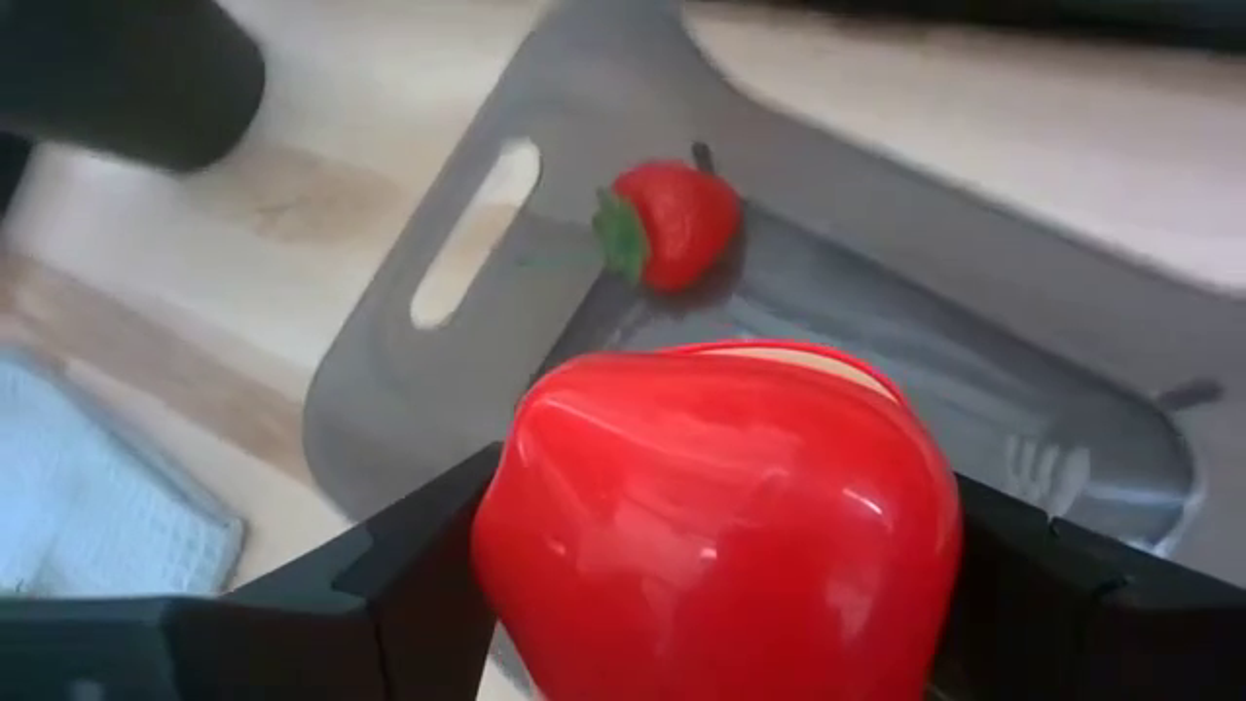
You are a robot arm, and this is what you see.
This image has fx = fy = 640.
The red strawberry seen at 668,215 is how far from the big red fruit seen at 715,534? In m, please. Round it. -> ~0.13 meters
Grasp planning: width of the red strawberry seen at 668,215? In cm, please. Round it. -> ~4 centimeters
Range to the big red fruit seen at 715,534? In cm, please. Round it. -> ~7 centimeters
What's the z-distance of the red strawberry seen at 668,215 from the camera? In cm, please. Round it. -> ~18 centimeters
